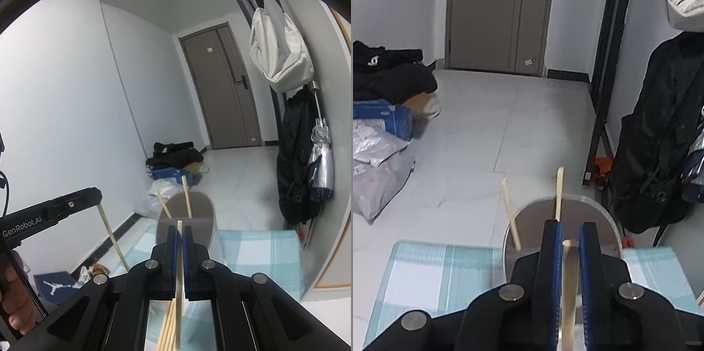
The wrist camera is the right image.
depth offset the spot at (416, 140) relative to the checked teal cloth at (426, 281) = 44.8 in
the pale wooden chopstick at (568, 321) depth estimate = 4.7 in
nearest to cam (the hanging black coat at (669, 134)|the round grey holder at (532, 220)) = the round grey holder
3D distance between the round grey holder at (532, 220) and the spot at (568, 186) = 41.1 in
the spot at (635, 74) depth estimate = 44.3 in
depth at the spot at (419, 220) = 43.0 in
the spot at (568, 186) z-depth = 52.4 in
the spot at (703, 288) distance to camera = 21.9 in
